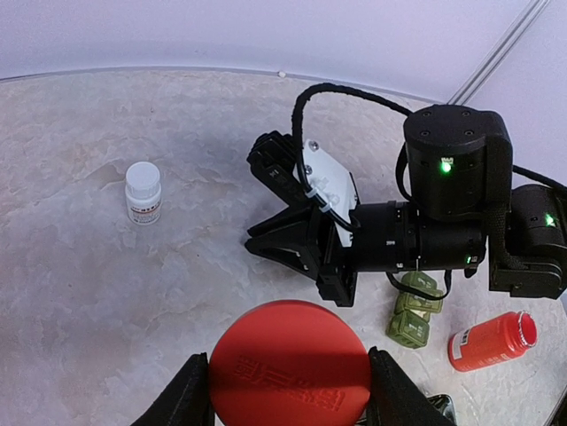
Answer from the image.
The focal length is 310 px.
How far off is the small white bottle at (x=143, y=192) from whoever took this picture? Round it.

24 cm

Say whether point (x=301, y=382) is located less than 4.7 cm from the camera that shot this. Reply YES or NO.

NO

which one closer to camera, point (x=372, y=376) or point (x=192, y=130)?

point (x=372, y=376)

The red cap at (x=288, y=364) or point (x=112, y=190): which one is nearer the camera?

the red cap at (x=288, y=364)

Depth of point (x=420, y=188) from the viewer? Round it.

19 cm

